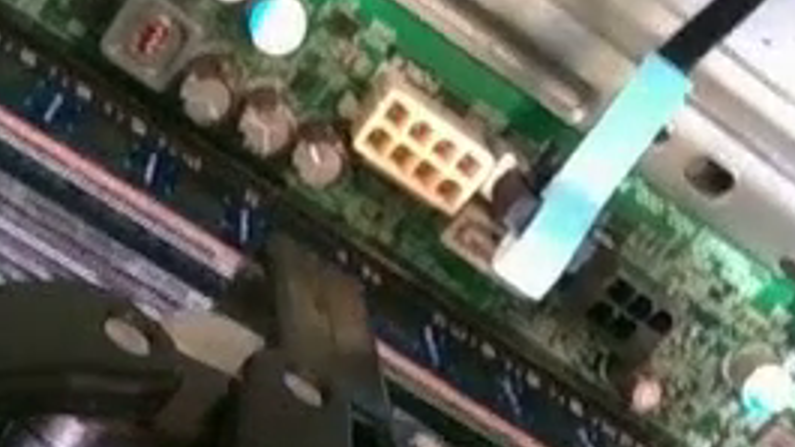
What would a ruler say the white power connector is, lengthwise?
A. 44 millimetres
B. 92 millimetres
C. 21 millimetres
Answer: C
What does the white power connector measure across?
Answer: 13 millimetres
From the camera, how far is the white power connector?
A. 19 millimetres
B. 172 millimetres
C. 40 millimetres
D. 83 millimetres
Answer: B
